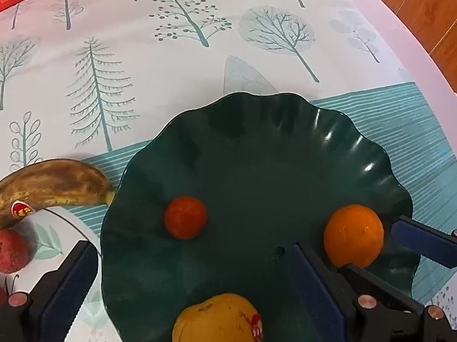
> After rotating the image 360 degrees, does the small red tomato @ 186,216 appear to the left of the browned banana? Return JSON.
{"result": "no"}
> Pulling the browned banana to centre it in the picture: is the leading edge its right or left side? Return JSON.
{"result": "right"}
